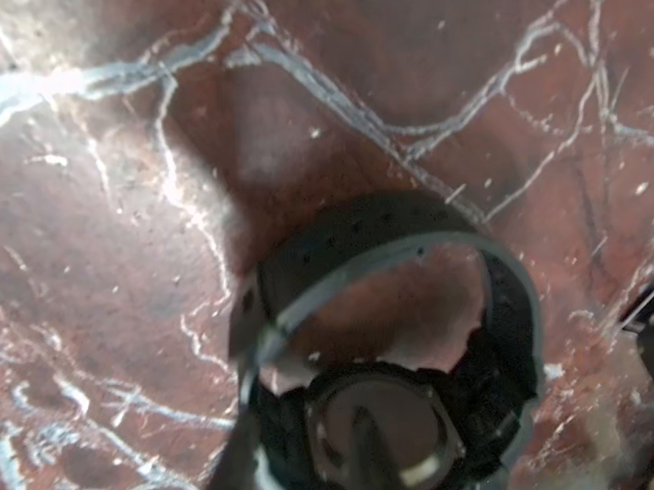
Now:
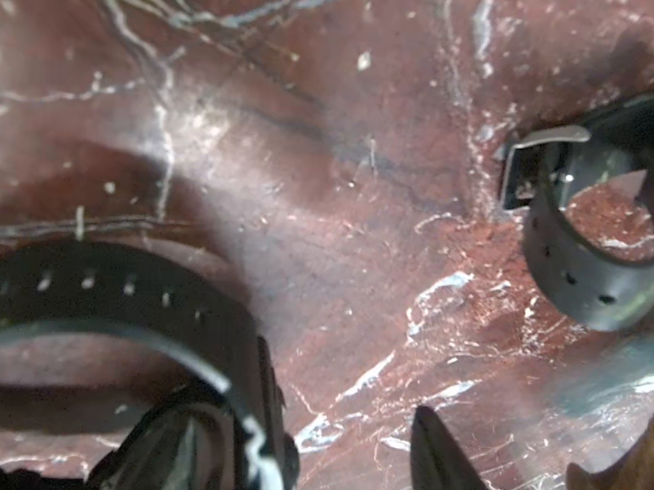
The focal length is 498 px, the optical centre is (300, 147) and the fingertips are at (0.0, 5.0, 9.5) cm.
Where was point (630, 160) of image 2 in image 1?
out of view
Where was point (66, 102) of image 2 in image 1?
[524, 120]
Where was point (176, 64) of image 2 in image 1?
[580, 133]
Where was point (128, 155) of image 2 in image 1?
[514, 169]
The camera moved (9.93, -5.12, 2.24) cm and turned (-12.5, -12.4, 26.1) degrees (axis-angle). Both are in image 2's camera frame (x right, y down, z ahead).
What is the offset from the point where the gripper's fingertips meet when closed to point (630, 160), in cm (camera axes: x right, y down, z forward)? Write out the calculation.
Match in image 1: out of view, so can't triangulate
Depth ≈ 11.7 cm
Right of the camera = (x - centre x) * depth / focal length = (630 - 300) * 11.7 / 498 = 7.8 cm
Down from the camera = (y - centre y) * depth / focal length = (160 - 147) * 11.7 / 498 = 0.3 cm
Offset = (right, down, depth) - fingertips = (7.8, 0.3, 11.7) - (0.0, 5.0, 9.5) = (7.8, -4.7, 2.2) cm
Would closing now pinch that exact spot? no
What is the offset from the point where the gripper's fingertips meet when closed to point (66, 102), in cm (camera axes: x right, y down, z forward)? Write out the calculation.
Match in image 1: (524, 120)
Lens distortion: small
Without the rotation = (524, 120) rotated by (12.5, 12.4, -26.1) degrees = (616, -145)
Shift in x = 616 - 66 = 550 px
Pixels from centre = 616 - 300 = 316 px
Depth = (focal length * move right - pixels from centre * move ahead) / shift = (498 * 9.93 - 316 * 2.24) / 550 = (4945.14 - 707.84) / 550 = 4237.3 / 550 = 7.7 cm
Right of the camera = (x - centre x) * depth / focal length = (66 - 300) * 7.7 / 498 = -3.6 cm
Down from the camera = (y - centre y) * depth / focal length = (102 - 147) * 7.7 / 498 = -0.7 cm
Offset = (right, down, depth) - fingertips = (-3.6, -0.7, 7.7) - (0.0, 5.0, 9.5) = (-3.6, -5.7, -1.8) cm
Would closing now pinch that exact spot? no
